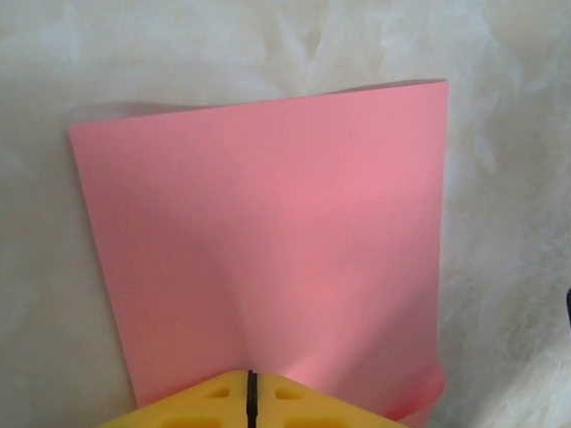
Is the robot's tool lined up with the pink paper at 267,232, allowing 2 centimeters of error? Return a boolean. False
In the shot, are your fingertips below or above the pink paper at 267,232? Below
